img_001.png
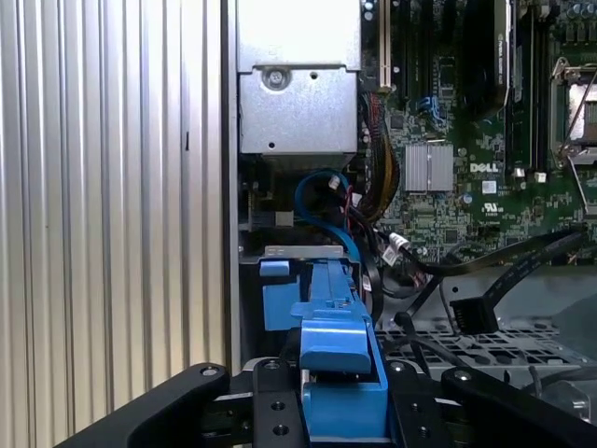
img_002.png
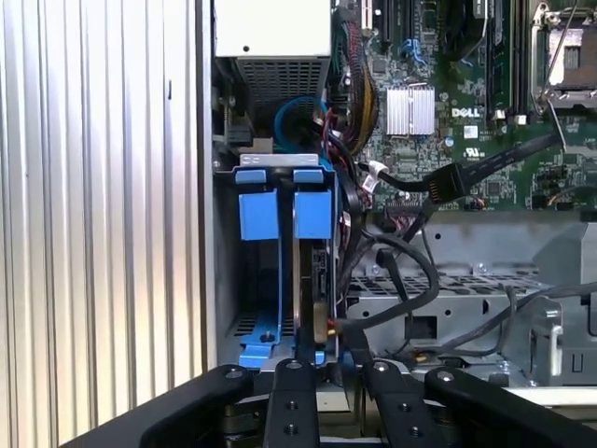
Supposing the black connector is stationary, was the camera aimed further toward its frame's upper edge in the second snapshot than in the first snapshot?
no
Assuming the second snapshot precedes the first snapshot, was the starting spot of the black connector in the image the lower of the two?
no
